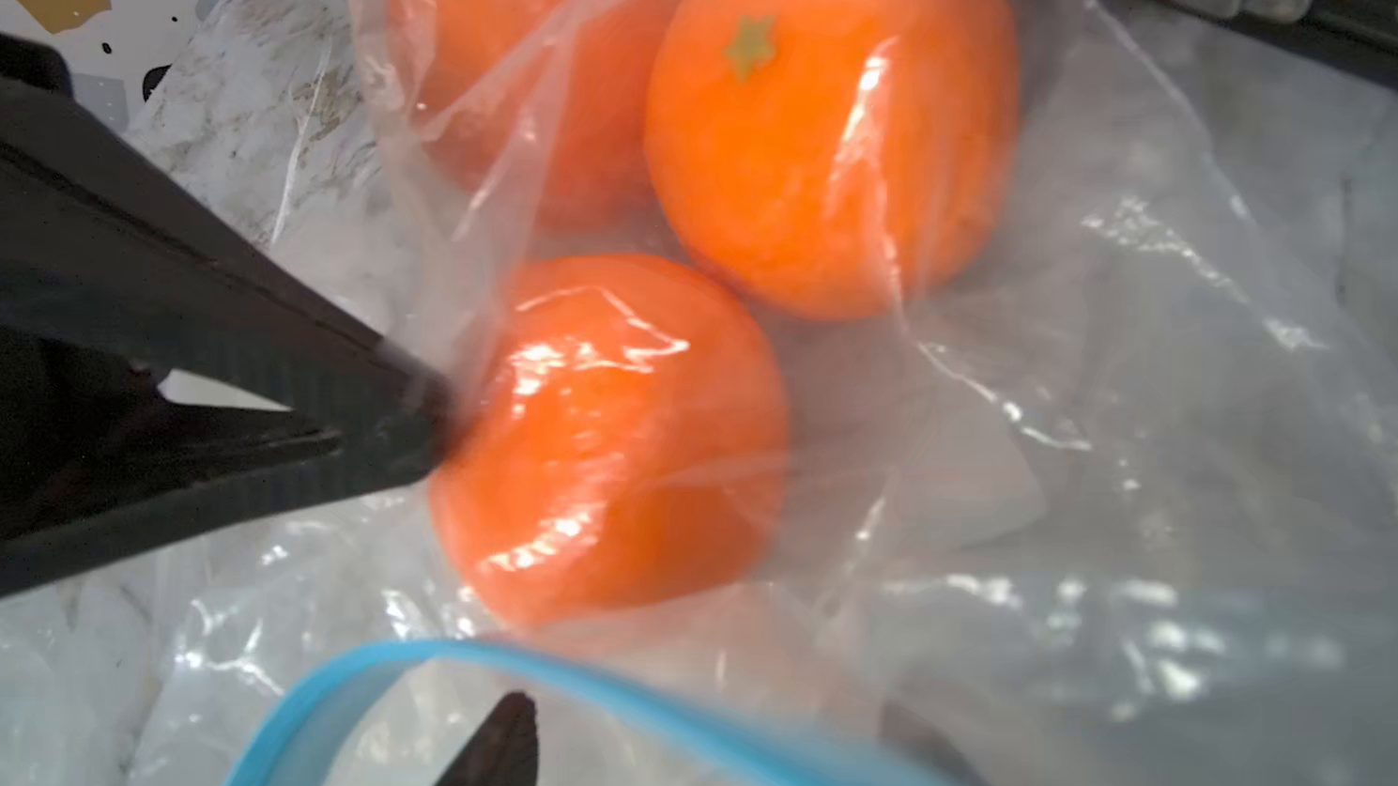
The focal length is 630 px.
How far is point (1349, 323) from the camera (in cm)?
10.7
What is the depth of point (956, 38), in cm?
10.8
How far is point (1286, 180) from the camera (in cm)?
11.7
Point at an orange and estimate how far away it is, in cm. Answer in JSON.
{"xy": [837, 76], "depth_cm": 10.7}
